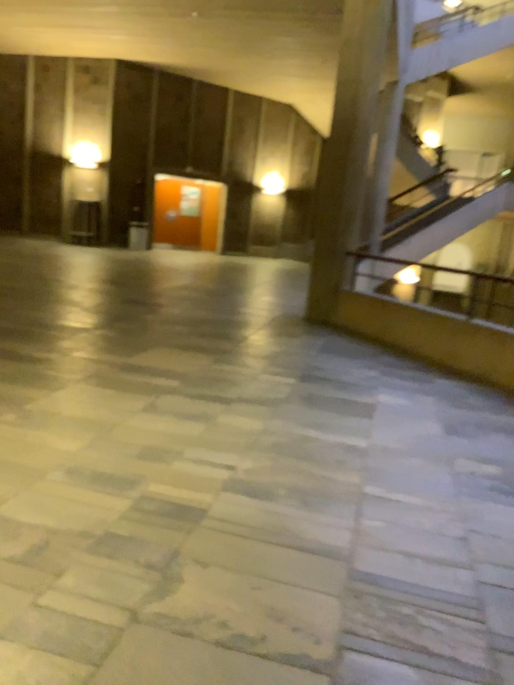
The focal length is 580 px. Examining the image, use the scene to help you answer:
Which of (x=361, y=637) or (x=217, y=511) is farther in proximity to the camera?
(x=217, y=511)

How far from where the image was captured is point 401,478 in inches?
109

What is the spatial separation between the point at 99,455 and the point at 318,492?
1048 millimetres

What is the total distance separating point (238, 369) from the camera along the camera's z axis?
14.4 ft

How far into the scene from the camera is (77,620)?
165cm

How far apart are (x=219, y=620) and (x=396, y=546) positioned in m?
0.81

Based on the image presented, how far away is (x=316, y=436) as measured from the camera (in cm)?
321

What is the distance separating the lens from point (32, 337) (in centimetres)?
478

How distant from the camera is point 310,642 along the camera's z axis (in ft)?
5.39

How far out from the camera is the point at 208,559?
199 cm

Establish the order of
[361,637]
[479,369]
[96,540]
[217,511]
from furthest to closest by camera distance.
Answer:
[479,369]
[217,511]
[96,540]
[361,637]

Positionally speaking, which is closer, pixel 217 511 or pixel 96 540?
pixel 96 540

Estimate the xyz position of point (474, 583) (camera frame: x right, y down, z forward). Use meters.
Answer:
(0.76, 0.87, 2.01)

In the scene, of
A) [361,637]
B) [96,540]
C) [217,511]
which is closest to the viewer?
[361,637]

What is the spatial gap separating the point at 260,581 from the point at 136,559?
1.39ft

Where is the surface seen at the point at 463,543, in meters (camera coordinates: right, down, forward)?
(0.81, 0.82, 2.26)

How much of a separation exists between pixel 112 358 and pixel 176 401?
1.03 metres

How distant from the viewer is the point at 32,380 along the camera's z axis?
12.3 ft

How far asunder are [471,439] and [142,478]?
201 cm

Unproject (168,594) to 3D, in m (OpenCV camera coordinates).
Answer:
(-0.27, 0.81, 1.79)

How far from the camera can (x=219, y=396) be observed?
374 cm

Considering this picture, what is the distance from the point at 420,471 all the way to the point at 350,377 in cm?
162
